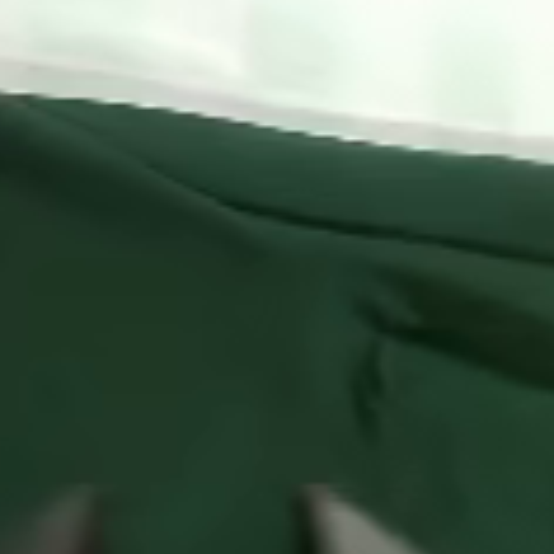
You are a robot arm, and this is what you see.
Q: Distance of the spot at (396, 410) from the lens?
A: 38.8 centimetres
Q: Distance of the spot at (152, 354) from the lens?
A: 34.2 centimetres
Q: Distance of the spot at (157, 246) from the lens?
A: 34.7 centimetres
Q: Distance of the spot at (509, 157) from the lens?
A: 42.8 centimetres
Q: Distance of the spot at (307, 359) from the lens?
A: 37.0 centimetres
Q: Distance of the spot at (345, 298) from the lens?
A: 38.2 centimetres
